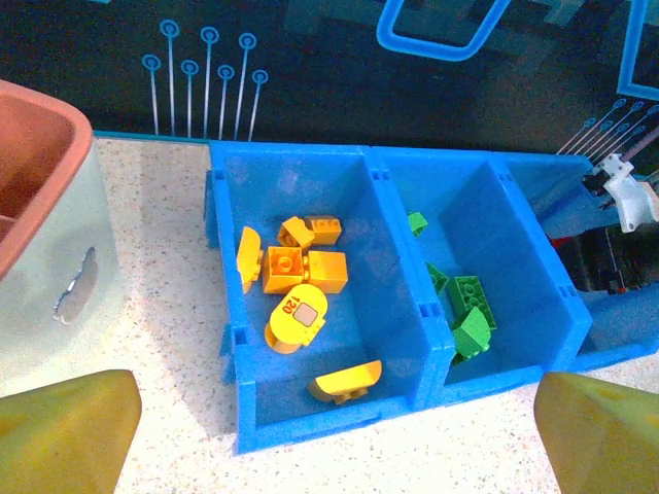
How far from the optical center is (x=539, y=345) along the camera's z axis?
1.270 feet

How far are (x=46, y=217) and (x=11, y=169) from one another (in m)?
0.076

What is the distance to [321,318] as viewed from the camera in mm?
403

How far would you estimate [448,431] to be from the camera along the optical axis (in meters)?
0.384

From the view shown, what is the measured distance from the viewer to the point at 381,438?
364 mm

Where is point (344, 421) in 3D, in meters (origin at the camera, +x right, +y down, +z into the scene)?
(0.012, 0.135, 0.309)

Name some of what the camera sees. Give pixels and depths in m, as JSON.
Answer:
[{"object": "cream holder", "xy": [51, 238], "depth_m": 0.189}]

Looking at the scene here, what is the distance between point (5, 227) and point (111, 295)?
0.132 m

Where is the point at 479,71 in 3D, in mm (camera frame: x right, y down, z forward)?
(183, -214, 486)

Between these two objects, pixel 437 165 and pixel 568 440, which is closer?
pixel 568 440

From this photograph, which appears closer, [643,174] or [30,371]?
[30,371]

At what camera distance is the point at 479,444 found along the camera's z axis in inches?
15.23

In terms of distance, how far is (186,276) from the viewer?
1.275 ft

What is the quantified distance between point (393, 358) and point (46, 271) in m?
0.260

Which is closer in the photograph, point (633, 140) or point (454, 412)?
point (454, 412)

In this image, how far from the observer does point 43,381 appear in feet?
0.763

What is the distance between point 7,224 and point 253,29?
0.303 metres

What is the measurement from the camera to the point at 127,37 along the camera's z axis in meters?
0.379
